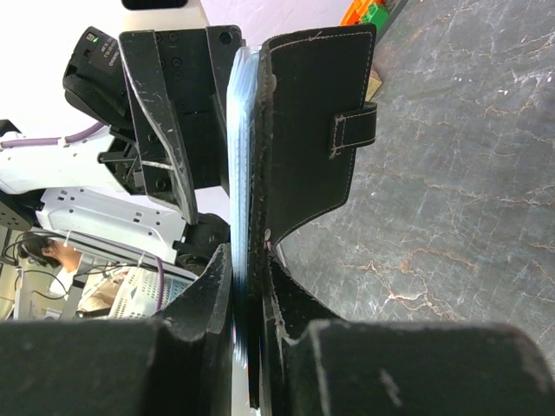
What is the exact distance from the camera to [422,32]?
1.417 ft

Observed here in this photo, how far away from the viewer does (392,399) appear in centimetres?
3.1

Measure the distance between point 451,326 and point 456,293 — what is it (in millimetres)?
255

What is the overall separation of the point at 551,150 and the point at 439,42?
0.208 metres

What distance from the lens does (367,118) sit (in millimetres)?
147

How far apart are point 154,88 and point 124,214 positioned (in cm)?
34.0

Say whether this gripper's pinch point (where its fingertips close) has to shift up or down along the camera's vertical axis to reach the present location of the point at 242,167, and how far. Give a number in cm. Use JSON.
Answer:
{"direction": "up", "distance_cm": 2.7}

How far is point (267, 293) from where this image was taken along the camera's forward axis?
0.313 ft

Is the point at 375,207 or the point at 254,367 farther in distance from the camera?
the point at 375,207

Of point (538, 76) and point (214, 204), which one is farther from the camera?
point (214, 204)

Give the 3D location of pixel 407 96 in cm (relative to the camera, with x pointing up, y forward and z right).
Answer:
(12.0, 41.4, 13.9)

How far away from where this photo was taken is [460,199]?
29.0 cm

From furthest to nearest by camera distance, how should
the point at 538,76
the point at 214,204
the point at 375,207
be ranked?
the point at 214,204, the point at 375,207, the point at 538,76

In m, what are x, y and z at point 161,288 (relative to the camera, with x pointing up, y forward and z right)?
(-0.186, 0.851, -0.270)

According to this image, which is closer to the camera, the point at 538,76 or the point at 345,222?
the point at 538,76

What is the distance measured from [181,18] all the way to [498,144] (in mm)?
233

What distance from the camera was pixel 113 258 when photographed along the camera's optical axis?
2.801ft

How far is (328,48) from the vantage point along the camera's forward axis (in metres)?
0.128

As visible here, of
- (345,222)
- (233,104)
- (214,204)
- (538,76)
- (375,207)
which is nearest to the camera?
(233,104)

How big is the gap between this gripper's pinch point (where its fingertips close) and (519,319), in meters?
0.169

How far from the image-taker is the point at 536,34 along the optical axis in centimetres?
28.4

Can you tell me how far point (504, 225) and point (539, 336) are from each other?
71mm

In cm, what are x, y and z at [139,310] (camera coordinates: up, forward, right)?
(-23.6, 83.6, -31.8)

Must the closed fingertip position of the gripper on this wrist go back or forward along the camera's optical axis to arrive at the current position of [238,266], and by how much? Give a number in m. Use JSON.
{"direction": "back", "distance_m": 0.047}

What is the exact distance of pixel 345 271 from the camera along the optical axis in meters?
0.397

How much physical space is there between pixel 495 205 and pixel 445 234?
0.043m

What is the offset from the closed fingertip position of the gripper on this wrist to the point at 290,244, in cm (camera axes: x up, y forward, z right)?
(-3.7, 40.7, 3.1)
